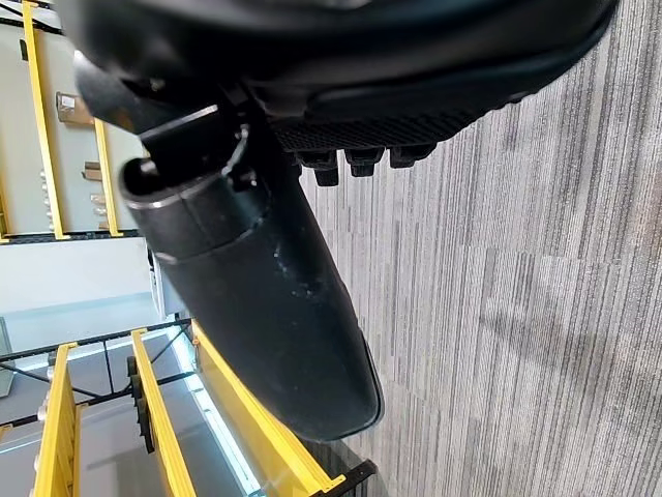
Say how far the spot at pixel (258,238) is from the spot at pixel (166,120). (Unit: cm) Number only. 2.7
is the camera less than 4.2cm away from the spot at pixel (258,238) no
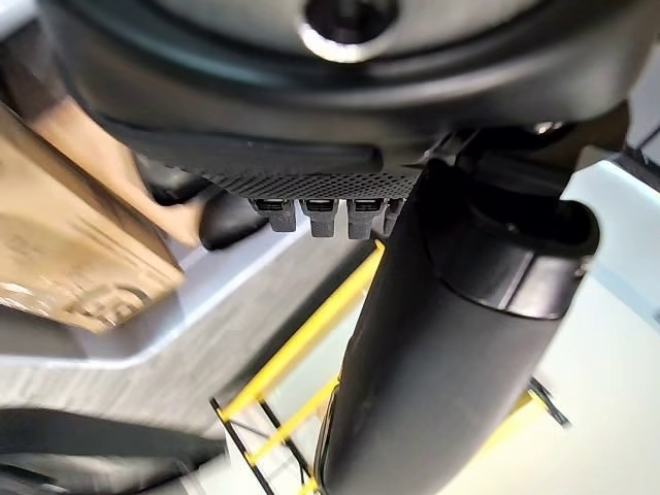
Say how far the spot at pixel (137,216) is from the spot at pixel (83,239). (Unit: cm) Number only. 8.1
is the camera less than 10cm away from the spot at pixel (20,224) no
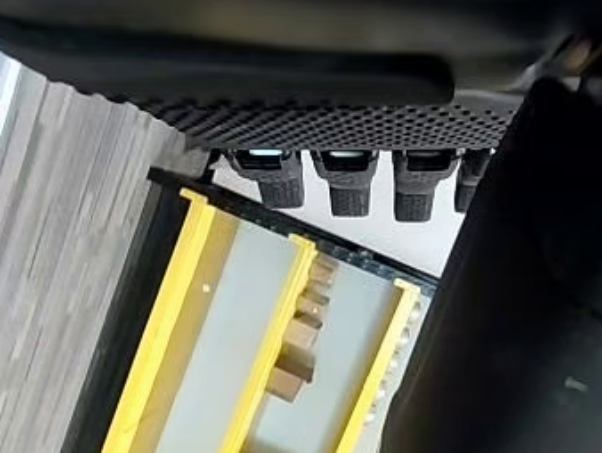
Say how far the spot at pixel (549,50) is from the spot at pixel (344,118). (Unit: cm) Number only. 4.4
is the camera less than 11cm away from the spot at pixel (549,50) yes
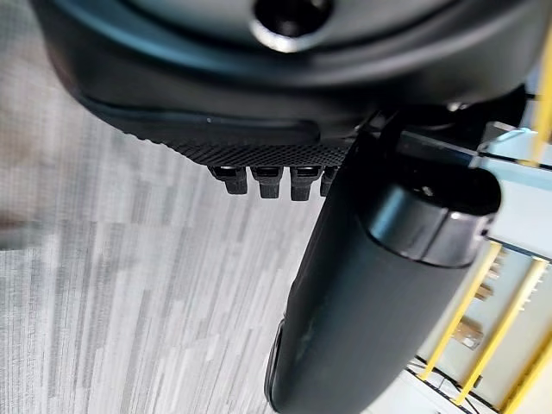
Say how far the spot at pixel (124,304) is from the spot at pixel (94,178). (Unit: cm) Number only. 38.4
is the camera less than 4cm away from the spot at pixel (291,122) no
